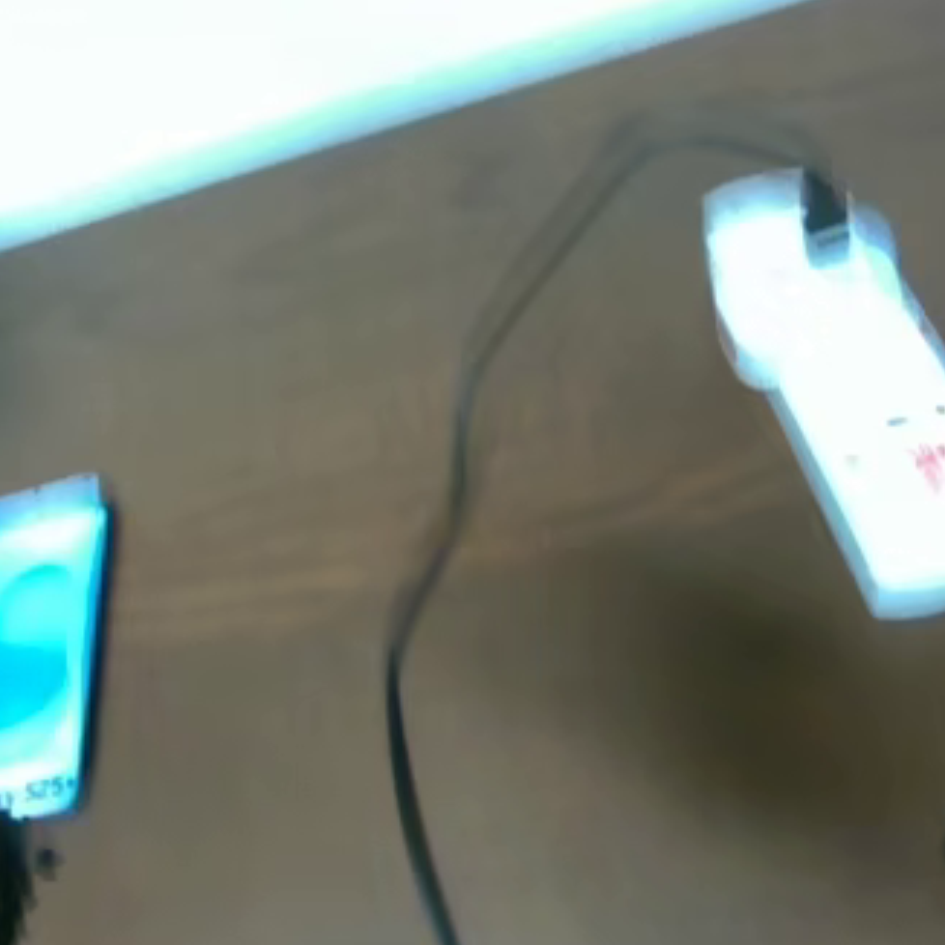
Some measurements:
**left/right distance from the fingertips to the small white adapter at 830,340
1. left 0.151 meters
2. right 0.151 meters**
2

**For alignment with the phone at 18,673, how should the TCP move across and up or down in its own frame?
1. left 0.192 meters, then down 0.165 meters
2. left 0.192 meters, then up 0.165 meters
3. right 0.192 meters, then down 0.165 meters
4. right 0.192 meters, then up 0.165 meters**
1

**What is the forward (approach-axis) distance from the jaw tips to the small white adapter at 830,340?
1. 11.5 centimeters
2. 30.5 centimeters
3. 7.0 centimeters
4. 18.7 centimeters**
2

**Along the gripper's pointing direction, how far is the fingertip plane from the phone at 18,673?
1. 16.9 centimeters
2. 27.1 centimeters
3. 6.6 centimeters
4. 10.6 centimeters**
2

